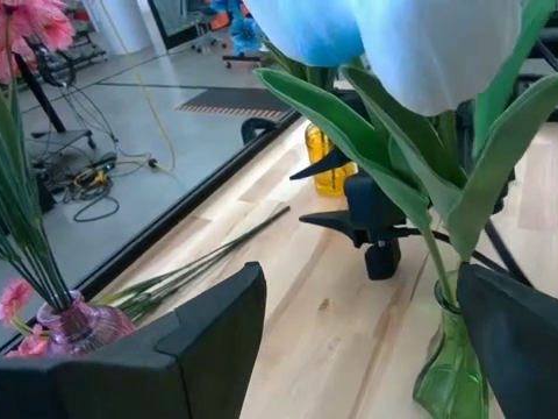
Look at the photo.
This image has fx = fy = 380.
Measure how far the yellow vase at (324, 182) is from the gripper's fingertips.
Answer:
18 inches
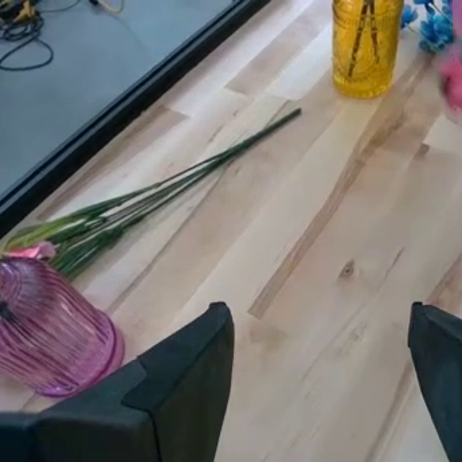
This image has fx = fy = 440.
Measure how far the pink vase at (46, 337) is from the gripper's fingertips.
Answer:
7 inches
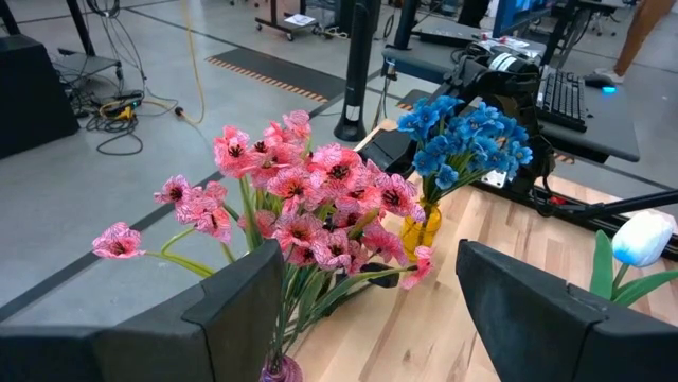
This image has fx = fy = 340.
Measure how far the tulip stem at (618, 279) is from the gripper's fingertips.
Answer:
12 inches
